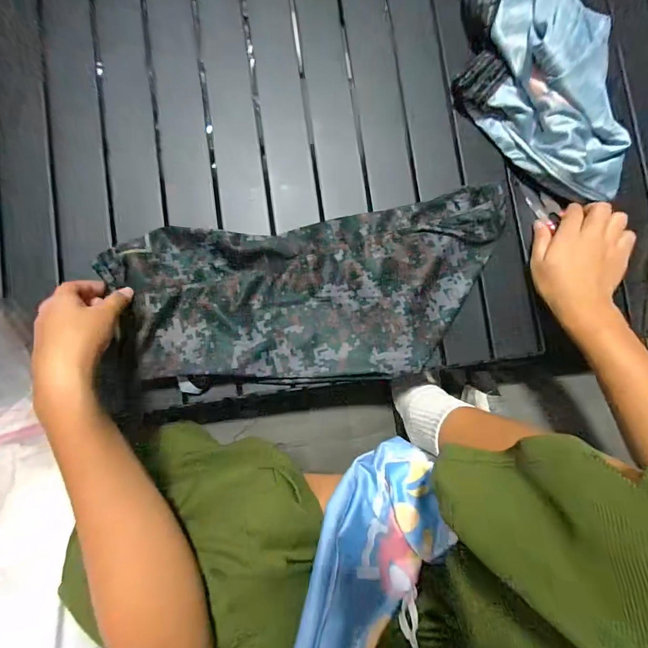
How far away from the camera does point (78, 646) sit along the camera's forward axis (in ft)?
1.026

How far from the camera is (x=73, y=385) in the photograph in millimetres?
268

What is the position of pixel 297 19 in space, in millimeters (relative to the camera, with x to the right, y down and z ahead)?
(-32, -369, 441)

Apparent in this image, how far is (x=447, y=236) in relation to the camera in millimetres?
421

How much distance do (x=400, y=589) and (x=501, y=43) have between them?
2.030ft

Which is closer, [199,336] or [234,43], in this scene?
[199,336]

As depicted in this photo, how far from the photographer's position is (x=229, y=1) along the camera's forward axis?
0.437 metres

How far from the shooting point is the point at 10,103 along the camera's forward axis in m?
0.398

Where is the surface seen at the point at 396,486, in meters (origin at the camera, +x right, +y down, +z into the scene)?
(0.082, 0.185, 0.415)

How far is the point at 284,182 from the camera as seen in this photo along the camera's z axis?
0.424 meters

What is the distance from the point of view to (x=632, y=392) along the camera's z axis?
0.334 metres

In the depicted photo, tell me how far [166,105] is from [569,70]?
443 mm

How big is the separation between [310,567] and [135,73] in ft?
1.877

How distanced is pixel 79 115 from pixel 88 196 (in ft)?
0.313

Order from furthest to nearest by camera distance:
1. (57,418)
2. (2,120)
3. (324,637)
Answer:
(2,120)
(324,637)
(57,418)

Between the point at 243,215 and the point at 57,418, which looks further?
the point at 243,215

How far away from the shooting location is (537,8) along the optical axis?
412 mm

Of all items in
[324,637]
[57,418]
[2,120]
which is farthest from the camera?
[2,120]

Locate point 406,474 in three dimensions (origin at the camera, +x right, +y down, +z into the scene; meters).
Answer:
(0.095, 0.172, 0.418)

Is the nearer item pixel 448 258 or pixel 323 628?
pixel 323 628

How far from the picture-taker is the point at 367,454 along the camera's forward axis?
18.35 inches

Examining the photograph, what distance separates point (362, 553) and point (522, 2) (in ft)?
2.117

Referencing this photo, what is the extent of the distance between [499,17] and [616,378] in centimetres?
41.9
